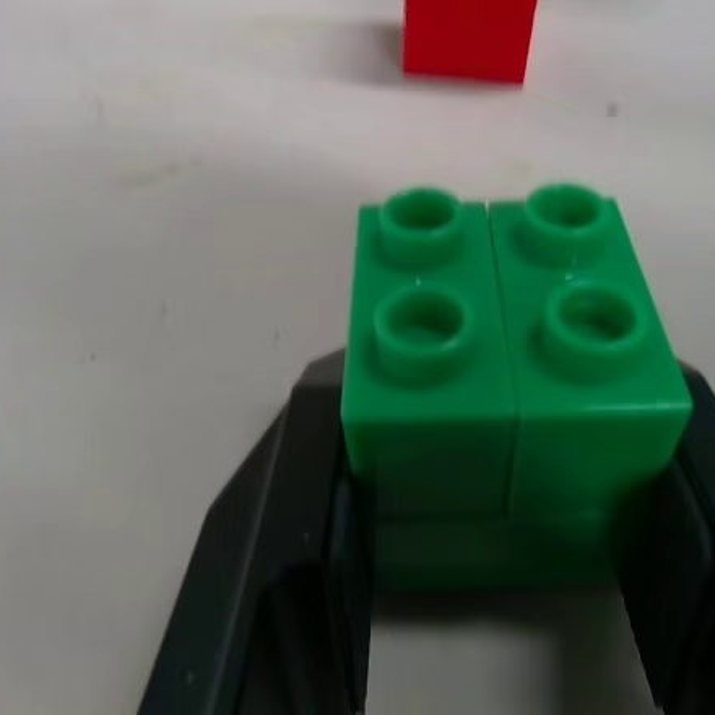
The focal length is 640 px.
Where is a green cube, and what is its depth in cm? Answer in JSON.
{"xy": [428, 389], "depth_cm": 6.5}
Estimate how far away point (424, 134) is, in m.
0.159
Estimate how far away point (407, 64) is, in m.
0.166
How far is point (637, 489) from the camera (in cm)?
7.0
